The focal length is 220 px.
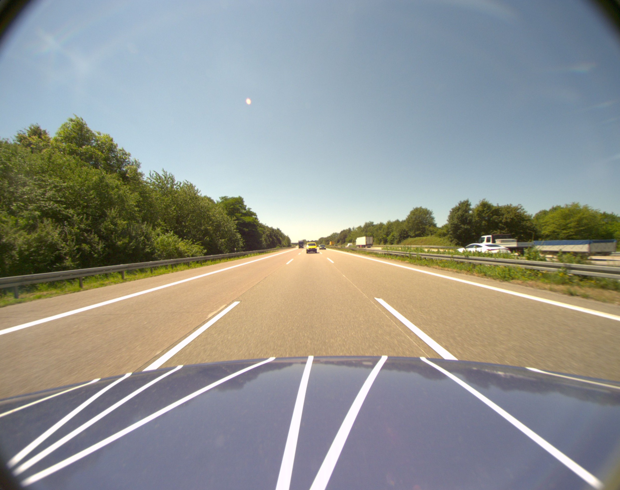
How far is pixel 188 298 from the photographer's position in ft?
23.2

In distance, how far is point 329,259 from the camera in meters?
22.2

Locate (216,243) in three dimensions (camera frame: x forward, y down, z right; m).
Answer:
(31.05, -0.52, -13.47)

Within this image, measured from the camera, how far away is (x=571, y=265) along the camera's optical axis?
6.80 metres

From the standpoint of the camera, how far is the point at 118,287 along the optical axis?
962 centimetres

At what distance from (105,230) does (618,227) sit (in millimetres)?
78361

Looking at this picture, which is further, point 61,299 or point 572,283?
point 61,299

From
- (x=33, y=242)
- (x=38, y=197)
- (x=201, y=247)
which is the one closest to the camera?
(x=33, y=242)

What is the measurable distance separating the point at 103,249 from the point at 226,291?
13334mm

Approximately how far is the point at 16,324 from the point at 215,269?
1099 centimetres

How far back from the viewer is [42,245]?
41.2 ft

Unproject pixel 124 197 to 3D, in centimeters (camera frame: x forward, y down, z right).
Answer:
(1814, -411, -1551)

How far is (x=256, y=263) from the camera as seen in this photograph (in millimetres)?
19920

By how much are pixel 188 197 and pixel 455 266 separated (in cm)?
3126

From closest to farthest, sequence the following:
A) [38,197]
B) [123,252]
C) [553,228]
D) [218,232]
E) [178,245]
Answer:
[38,197], [123,252], [178,245], [218,232], [553,228]

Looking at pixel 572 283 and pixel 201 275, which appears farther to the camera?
pixel 201 275

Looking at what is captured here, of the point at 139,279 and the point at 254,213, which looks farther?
the point at 254,213

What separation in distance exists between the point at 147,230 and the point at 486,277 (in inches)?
969

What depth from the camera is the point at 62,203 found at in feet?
51.6

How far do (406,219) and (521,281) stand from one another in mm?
72172

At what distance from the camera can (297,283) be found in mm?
9314

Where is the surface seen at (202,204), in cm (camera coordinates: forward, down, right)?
(3068, -608, -1524)

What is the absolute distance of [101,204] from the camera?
58.4ft
